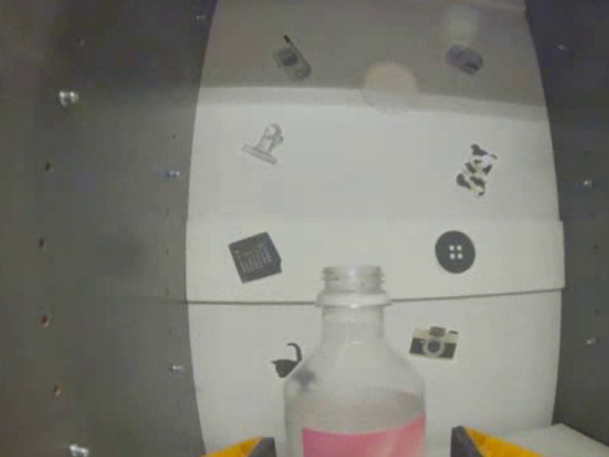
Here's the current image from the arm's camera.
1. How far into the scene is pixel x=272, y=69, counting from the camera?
Roughly 0.147 m
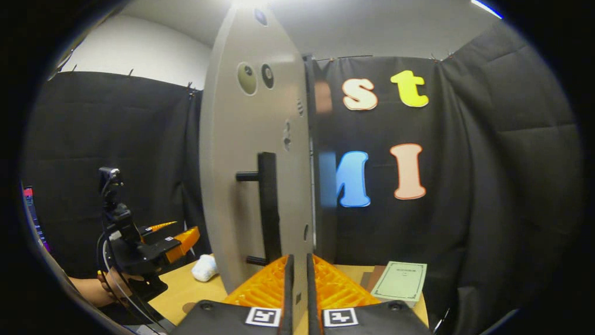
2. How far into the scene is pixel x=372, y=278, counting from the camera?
Roughly 0.554 m
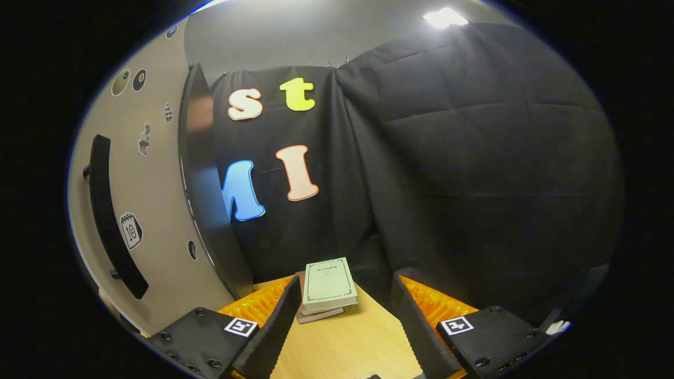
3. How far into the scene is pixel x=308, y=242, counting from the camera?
Roughly 0.848 m
